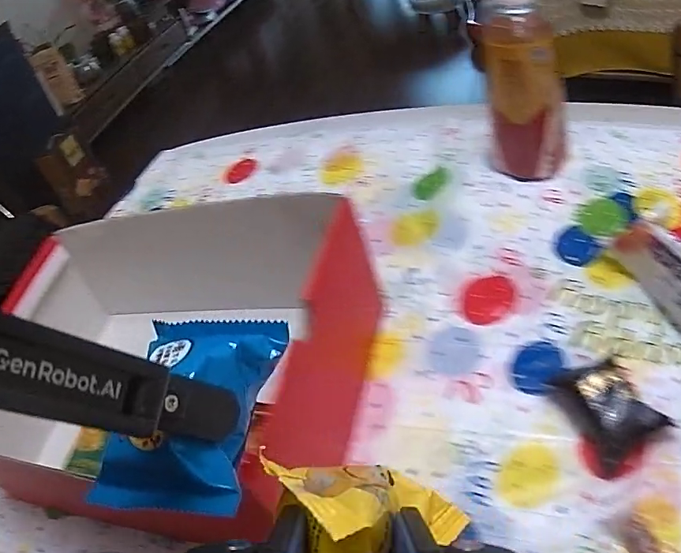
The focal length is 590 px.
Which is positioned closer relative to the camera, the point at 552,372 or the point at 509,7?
the point at 552,372

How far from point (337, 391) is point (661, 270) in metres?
0.24

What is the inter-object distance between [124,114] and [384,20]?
1507 mm

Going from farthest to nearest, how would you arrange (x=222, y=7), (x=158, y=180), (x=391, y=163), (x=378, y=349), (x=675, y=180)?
(x=222, y=7), (x=158, y=180), (x=391, y=163), (x=675, y=180), (x=378, y=349)

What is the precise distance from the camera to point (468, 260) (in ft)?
1.53

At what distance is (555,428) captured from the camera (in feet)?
1.11

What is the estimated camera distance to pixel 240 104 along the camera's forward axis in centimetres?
270.8

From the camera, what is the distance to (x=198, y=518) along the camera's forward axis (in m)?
0.30

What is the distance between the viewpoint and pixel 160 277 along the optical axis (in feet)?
1.61

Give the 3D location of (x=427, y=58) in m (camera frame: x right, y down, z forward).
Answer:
(0.388, -1.020, 2.578)

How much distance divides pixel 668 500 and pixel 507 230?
26.2 cm

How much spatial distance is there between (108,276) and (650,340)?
44.7 cm

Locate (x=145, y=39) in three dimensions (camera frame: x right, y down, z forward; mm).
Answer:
(-1071, -1360, 2987)

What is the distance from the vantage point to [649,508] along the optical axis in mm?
283

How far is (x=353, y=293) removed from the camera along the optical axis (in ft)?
1.26

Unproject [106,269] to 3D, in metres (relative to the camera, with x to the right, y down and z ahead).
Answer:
(-0.209, -0.012, 0.499)

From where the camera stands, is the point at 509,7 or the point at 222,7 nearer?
the point at 509,7

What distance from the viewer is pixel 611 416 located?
0.31 m

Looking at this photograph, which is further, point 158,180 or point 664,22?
point 664,22

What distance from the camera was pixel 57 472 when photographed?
0.29 meters

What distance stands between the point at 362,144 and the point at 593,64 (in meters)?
1.57

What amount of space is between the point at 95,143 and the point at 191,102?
1.756 ft

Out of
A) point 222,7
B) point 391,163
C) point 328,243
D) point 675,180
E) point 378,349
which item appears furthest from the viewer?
point 222,7
